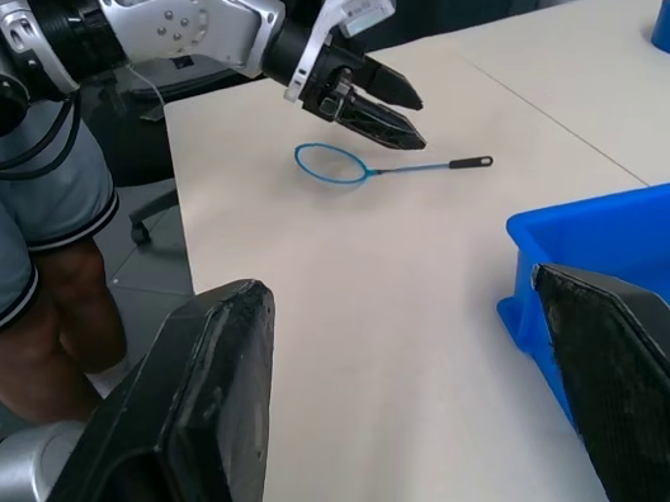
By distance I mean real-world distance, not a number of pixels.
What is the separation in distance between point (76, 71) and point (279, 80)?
135 mm

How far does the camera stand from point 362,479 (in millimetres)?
276

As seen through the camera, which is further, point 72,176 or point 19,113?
point 72,176

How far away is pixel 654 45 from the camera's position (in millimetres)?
638

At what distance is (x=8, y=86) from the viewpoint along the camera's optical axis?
0.306m

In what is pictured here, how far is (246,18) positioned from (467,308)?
0.837 feet

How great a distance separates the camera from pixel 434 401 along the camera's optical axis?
305mm

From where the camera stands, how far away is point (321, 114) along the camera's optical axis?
38.4 cm

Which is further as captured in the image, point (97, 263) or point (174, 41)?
point (97, 263)

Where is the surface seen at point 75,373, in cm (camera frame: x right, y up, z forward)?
(-45.2, -21.4, 87.2)

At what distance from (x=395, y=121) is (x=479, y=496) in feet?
0.897

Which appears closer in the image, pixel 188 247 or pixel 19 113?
pixel 19 113

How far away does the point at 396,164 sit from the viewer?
0.494 metres

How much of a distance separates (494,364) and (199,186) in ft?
1.151

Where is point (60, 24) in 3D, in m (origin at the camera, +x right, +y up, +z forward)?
(-0.169, 0.139, 0.314)

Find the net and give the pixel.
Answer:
(368, 166)

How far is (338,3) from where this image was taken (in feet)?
1.130

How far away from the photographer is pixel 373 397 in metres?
0.313
